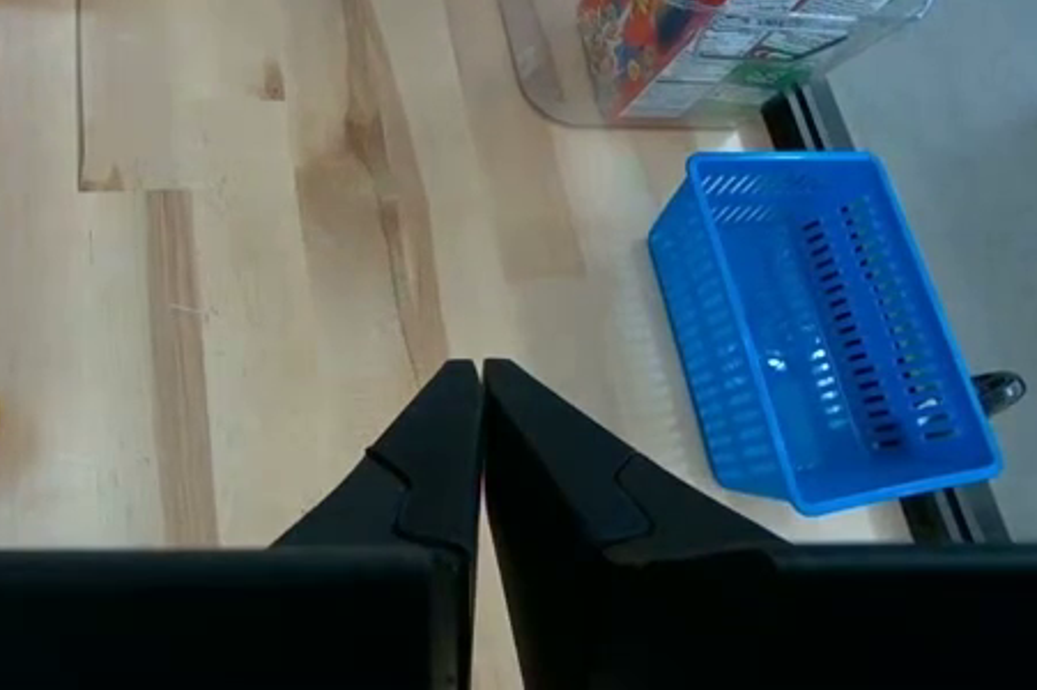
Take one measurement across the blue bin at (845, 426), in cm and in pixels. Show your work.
True span ≈ 11.6 cm
Edge pixels: (683, 362), (933, 290)
Span in the image = √((933 − 683)² + (362 − 290)²) = 260 px
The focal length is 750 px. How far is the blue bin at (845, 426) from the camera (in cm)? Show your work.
Distance from the camera = focal length × true span / span in the image = 750 × 11.6 / 260 = 33.5 cm
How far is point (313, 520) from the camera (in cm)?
6.3
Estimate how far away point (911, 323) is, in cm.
34.0
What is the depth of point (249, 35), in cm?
35.0
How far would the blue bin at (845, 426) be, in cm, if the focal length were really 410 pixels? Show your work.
Distance from the camera = focal length × true span / span in the image = 410 × 11.6 / 260 = 18.3 cm
